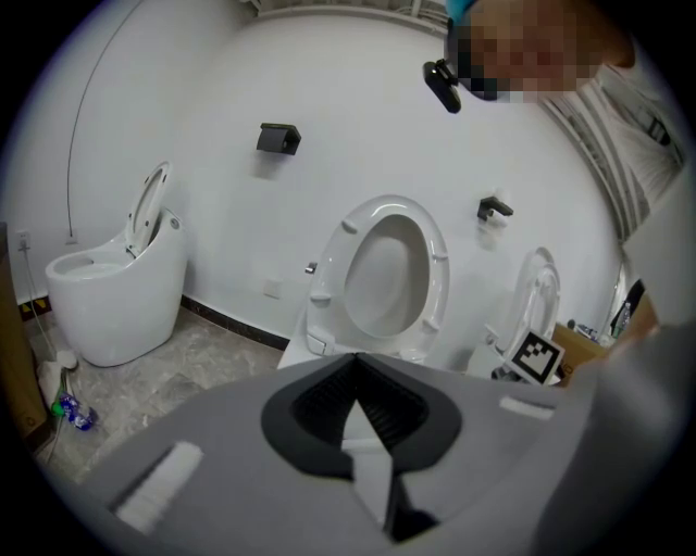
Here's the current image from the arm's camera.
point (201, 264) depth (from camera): 762 mm.
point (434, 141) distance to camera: 620 mm.
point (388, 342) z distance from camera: 387 mm.
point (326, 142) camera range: 635 mm.
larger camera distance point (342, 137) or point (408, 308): Point (342, 137).
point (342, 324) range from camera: 384 mm.
